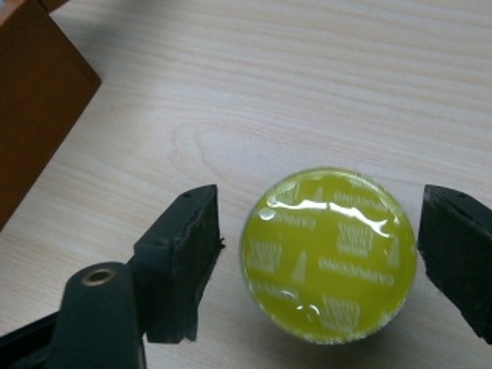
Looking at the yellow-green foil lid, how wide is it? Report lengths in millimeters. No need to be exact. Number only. 51
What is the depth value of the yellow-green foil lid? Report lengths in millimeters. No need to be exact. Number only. 97
